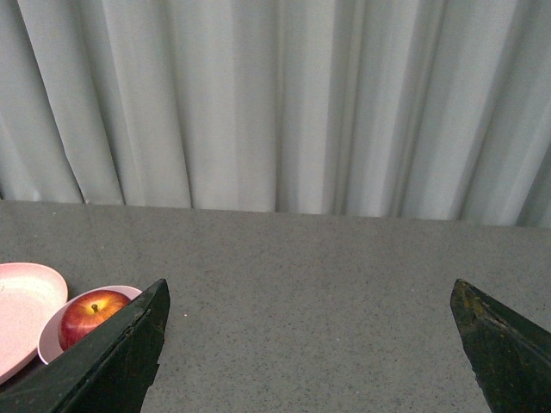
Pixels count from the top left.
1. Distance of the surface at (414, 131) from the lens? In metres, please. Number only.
0.658
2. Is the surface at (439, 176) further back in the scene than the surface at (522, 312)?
yes
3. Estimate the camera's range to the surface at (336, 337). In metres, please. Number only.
0.436
